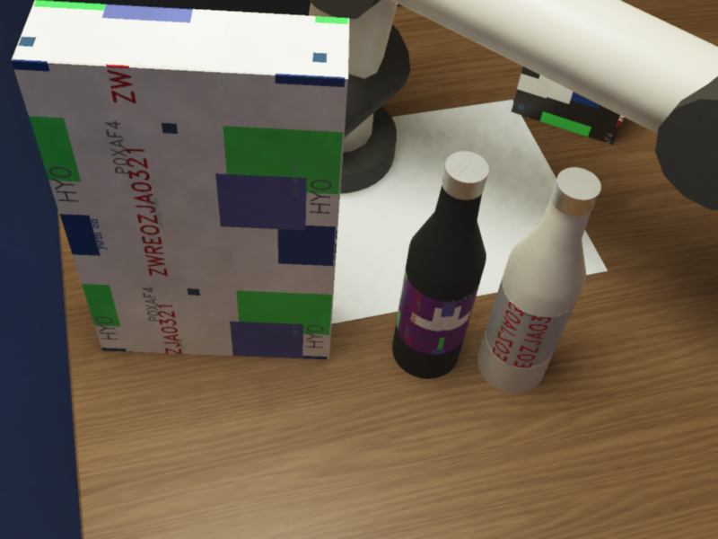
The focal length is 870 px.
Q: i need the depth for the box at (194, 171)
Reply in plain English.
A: The box at (194, 171) sits about 0.577 m away.
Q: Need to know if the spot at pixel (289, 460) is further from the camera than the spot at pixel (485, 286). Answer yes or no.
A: No
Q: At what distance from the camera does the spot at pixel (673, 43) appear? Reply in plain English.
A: 0.630 m.
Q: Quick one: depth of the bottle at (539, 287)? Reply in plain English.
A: Somewhere near 0.643 m.
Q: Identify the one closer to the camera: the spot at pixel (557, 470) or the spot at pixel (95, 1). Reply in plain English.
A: The spot at pixel (557, 470).
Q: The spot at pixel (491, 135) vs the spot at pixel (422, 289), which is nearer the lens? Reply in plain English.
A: The spot at pixel (422, 289) sits closer.
